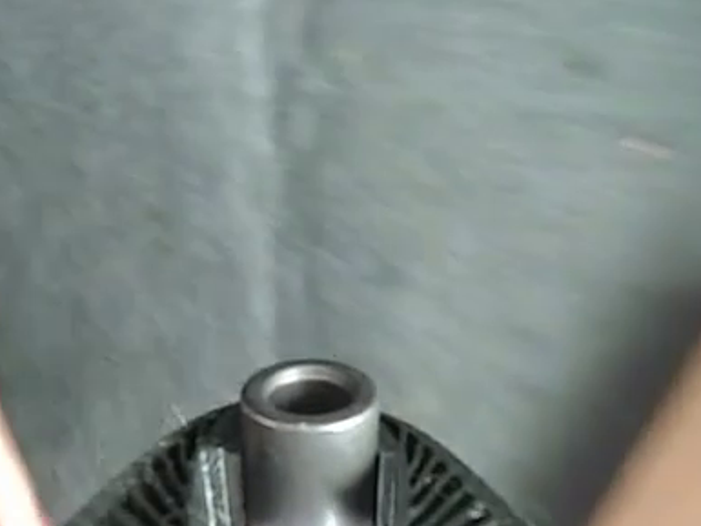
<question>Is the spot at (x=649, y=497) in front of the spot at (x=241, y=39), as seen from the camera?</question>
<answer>No.</answer>
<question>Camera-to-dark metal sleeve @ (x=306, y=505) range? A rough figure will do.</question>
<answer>About 12 centimeters.</answer>
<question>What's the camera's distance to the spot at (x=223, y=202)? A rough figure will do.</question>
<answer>About 17 centimeters.</answer>
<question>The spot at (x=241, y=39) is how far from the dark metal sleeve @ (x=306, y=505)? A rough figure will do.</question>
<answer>About 9 centimeters.</answer>
